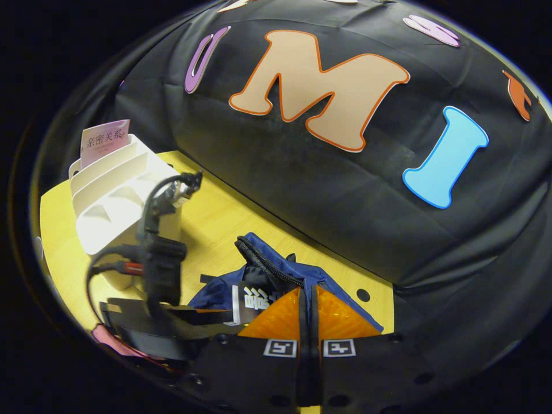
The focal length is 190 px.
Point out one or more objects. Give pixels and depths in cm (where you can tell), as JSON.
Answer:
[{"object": "pink book", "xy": [104, 140]}, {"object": "white bookshelf", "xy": [114, 201]}, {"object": "yellow table", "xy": [229, 218], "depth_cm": 53.7}]

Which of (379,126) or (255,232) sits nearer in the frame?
(379,126)

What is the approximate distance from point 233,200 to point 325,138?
0.379 meters

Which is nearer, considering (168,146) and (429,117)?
(429,117)

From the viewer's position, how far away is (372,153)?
0.332 meters

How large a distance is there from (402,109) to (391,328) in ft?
2.088

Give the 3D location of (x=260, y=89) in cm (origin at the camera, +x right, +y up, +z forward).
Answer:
(-5.5, 32.3, 36.5)

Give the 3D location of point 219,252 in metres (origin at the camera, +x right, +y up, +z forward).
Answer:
(-0.140, -0.123, 0.422)

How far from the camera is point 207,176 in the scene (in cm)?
67.8

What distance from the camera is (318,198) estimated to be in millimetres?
457

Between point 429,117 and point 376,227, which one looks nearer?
point 429,117

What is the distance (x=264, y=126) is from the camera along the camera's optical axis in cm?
42.6

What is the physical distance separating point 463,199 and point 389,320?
43.3 cm

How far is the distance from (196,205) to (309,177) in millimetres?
345

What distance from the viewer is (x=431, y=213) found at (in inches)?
12.13

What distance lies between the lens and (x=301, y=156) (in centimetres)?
42.2

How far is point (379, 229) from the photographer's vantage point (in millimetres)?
401

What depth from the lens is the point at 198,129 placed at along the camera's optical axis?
525 mm
